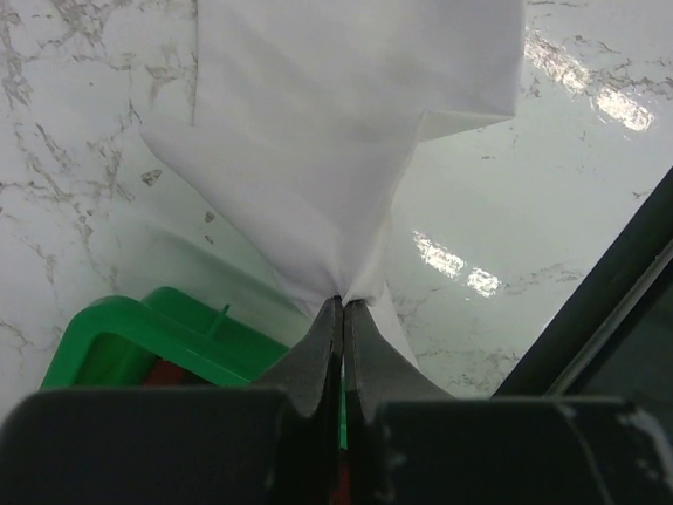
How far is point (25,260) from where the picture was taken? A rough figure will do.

roughly 0.24 m

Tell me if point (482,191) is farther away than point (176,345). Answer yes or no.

yes

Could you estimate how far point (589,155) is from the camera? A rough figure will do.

roughly 0.21 m

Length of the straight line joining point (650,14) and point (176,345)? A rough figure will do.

roughly 0.25 m

